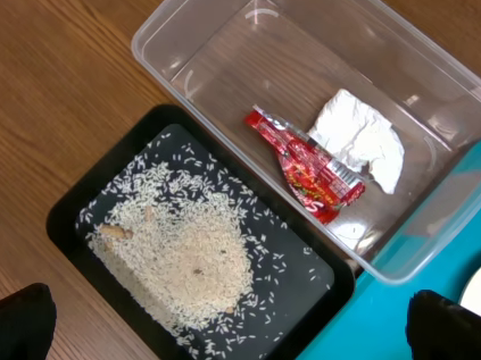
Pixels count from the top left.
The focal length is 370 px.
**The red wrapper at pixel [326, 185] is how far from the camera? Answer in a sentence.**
The photo places the red wrapper at pixel [326, 185] at a depth of 0.359 metres.

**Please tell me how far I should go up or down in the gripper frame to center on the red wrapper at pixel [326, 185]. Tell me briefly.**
Shift 0.095 metres down.

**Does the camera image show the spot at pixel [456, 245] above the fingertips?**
Yes.

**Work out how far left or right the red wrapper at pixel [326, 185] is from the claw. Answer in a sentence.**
The left-right offset of the red wrapper at pixel [326, 185] with respect to the end effector is 0.091 metres right.

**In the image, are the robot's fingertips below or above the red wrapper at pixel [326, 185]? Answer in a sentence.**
The robot's fingertips appear below the red wrapper at pixel [326, 185] in the image.

